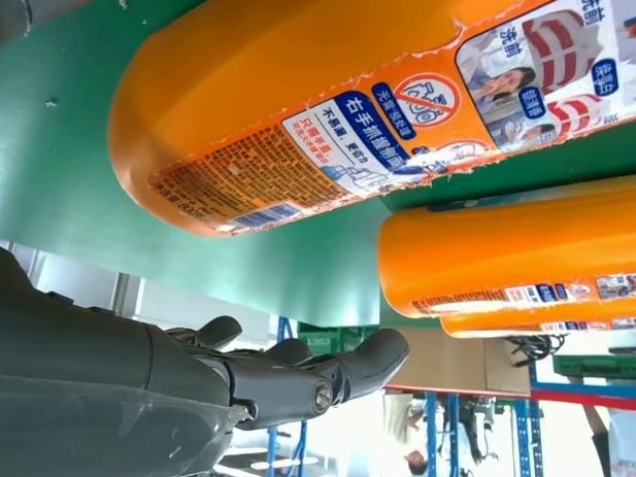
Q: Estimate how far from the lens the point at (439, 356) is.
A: about 75.1 cm
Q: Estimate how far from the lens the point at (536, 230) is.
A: about 26.0 cm
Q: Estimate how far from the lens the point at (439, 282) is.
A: about 29.1 cm
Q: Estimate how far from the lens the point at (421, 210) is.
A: about 30.8 cm
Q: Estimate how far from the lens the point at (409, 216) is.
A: about 30.9 cm
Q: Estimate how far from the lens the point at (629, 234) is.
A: about 23.7 cm
